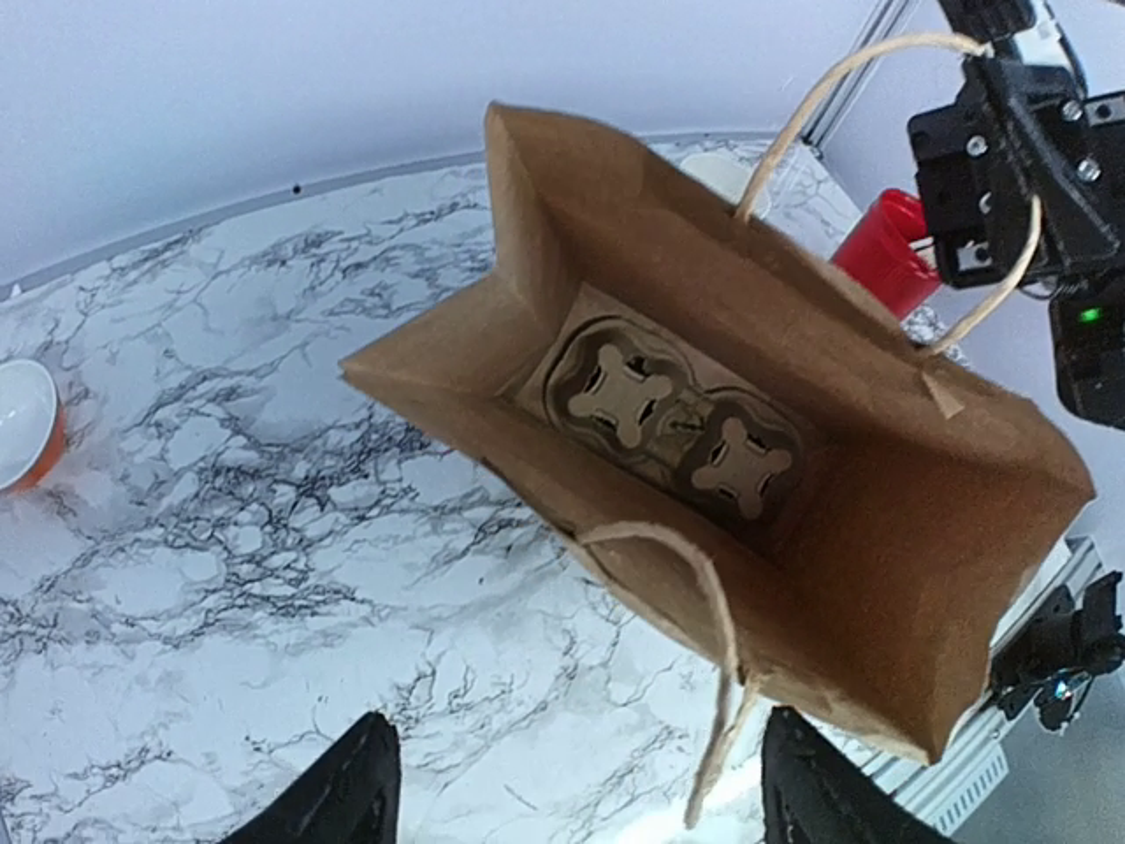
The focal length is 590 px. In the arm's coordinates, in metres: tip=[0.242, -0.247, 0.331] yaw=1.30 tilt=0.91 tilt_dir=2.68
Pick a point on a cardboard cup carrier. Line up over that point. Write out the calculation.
Cardboard cup carrier: pixel (677, 414)
Where the gripper would land: (474, 712)
Gap right in the picture ≈ 0.141 m
Gap up in the picture ≈ 0.217 m
Picture right, in the arm's axes = (cos(yaw), sin(yaw)) = (cos(1.30), sin(1.30)) = (0.267, 0.964)
Picture up, in the arm's axes = (-sin(yaw), cos(yaw)) = (-0.964, 0.267)
Move = gap right · picture right + gap up · picture up = 0.141 · (0.267, 0.964) + 0.217 · (-0.964, 0.267) = (-0.172, 0.194) m
Goal = tip + move = (0.242, -0.247) + (-0.172, 0.194) = (0.070, -0.053) m
Length of the move = √((-0.172)² + 0.194²) = 0.259 m
Lined up already (within 0.02 m)? 0.259 ≥ 0.02, so no
